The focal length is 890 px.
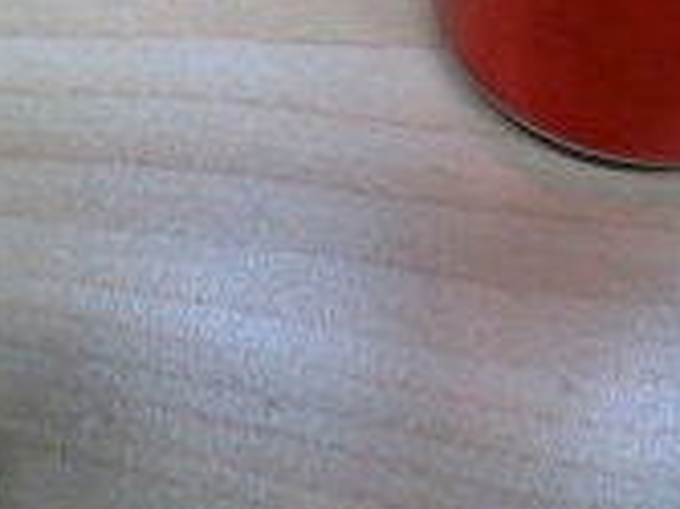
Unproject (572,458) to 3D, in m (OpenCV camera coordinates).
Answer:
(0.026, 0.023, 0.098)

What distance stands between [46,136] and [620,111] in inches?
2.85

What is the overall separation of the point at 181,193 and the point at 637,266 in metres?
0.057

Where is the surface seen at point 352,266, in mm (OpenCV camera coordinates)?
(1, 2, 108)

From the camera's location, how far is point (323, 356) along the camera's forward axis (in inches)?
4.04

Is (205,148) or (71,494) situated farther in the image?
(205,148)

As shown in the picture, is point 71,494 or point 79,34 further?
point 79,34

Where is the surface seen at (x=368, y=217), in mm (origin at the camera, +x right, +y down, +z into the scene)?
(3, -4, 112)

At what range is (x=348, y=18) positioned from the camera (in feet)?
0.417

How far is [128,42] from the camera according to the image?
124 millimetres

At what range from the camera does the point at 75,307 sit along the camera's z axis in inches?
4.13

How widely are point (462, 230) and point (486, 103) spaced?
2.0cm

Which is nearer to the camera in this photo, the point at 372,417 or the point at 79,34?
the point at 372,417

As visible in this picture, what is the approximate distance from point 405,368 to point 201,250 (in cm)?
2.9

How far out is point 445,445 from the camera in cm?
9.8

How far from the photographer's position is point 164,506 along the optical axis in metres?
0.094

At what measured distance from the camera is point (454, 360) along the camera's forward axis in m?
0.103

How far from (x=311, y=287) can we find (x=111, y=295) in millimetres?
24

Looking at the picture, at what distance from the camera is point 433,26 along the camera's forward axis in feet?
0.416

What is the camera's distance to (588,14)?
9.7cm

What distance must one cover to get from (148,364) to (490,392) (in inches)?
1.56
